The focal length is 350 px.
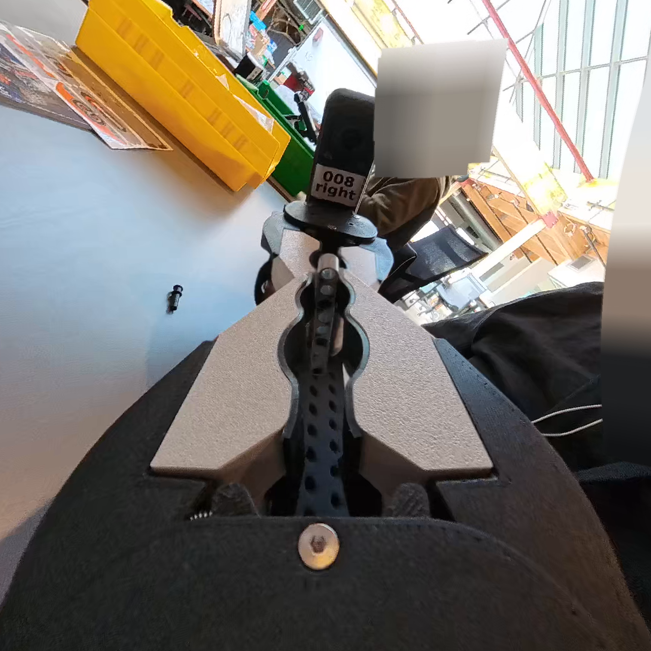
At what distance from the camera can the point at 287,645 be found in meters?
0.044

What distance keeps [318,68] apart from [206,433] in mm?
4140

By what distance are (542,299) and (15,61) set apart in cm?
56.6

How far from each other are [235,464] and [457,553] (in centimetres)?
4.0

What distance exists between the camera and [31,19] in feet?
1.255

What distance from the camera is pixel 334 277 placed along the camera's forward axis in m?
0.131

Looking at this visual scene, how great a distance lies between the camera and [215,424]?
0.244 feet

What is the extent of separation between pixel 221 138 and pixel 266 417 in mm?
524

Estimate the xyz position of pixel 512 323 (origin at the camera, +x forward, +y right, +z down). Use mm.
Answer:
(375, 204, -3)

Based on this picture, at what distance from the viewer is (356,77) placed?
137.44 inches

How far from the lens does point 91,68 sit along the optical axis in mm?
422

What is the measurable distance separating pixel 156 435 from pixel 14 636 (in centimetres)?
3.1

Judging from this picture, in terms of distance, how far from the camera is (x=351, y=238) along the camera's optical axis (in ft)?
0.812

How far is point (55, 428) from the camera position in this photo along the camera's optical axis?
156 mm

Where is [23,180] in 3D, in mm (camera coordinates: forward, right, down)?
(228, -201, -98)

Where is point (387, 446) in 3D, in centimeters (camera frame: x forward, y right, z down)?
(6.9, 1.2, 2.3)

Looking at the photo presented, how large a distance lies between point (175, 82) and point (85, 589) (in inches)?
22.44

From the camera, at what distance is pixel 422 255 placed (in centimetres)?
150.6
